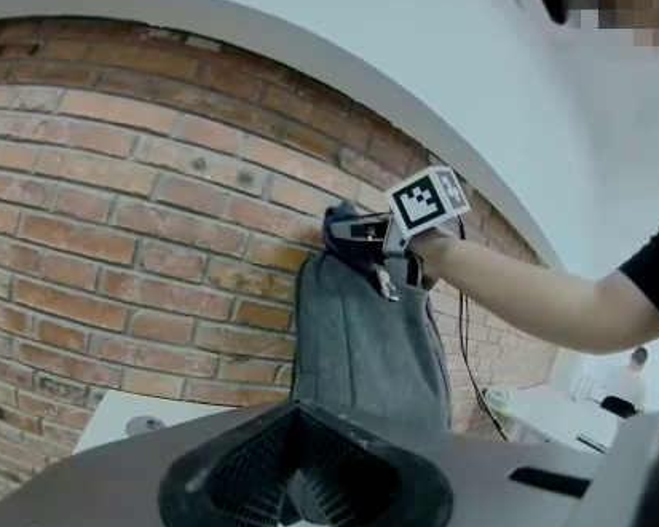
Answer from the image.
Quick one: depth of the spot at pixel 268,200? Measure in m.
0.422 meters

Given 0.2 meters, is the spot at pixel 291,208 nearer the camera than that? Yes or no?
no

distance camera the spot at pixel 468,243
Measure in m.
0.305 meters

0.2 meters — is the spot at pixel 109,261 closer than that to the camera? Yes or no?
no

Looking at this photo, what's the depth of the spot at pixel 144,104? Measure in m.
0.303 meters

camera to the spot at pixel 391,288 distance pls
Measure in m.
0.436 meters

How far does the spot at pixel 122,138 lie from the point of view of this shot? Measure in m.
0.292 meters

